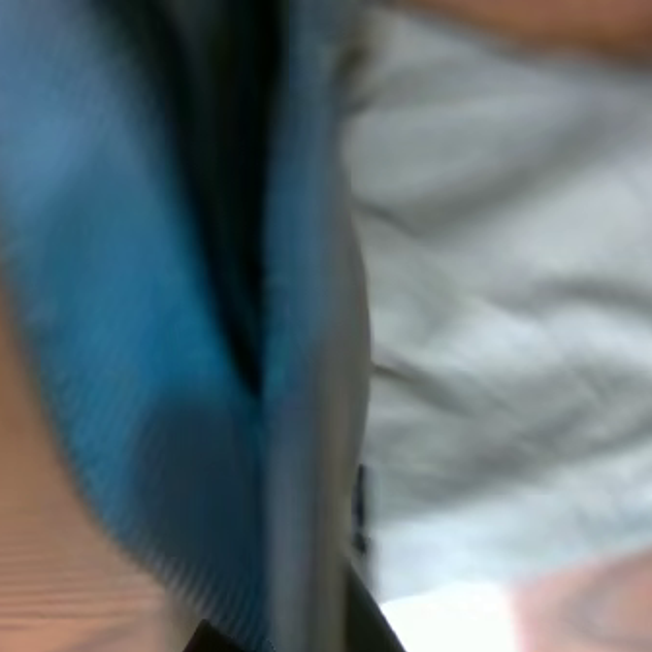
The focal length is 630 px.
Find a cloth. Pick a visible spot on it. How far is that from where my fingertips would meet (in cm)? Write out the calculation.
Where the fingertips would meet: pixel (288, 571), depth ≈ 9.5 cm
Cloth: pixel (602, 210), depth ≈ 29.6 cm
Forward = object depth - fingertip depth = 29.6 - 9.5 = 20.1 cm
Right of the fingertips ≈ 14.6 cm
Down from the fingertips ≈ -9.9 cm
Distance = sqrt(forward^2 + right^2 + down^2) = sqrt(20.1^2 + 14.6^2 + (-9.9)^2) = 26.7 cm
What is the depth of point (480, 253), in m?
0.304
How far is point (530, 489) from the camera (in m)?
0.328
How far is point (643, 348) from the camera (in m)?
0.309
